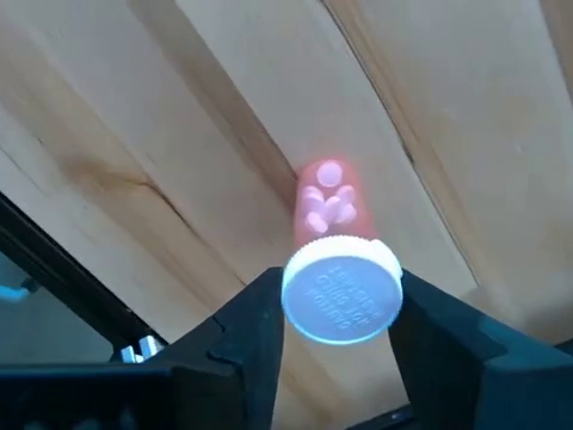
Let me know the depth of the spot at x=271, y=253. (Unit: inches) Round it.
6 in
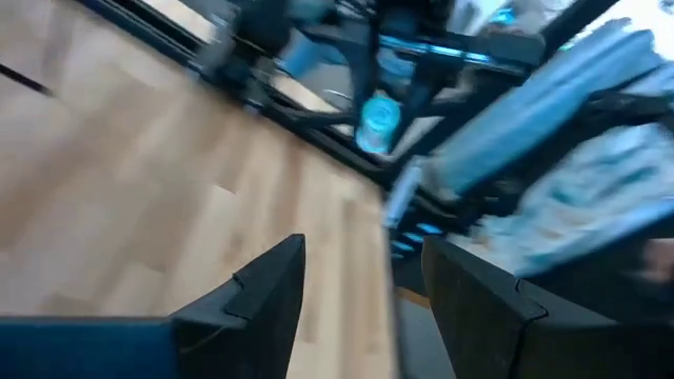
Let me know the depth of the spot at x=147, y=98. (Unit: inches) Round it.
18 in
